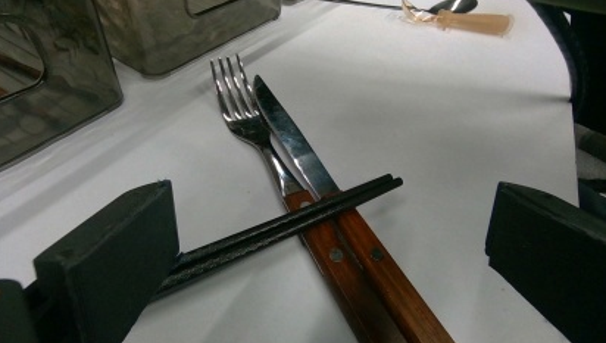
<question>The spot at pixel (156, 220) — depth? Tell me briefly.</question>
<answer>Somewhere near 7.3 cm.</answer>
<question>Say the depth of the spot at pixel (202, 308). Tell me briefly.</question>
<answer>Depth: 12.4 cm.</answer>
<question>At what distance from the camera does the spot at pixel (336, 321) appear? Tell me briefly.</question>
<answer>About 12.9 cm from the camera.</answer>
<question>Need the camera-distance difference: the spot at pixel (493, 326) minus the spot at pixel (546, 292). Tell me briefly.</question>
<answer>The spot at pixel (493, 326) is farther by 6.9 cm.</answer>
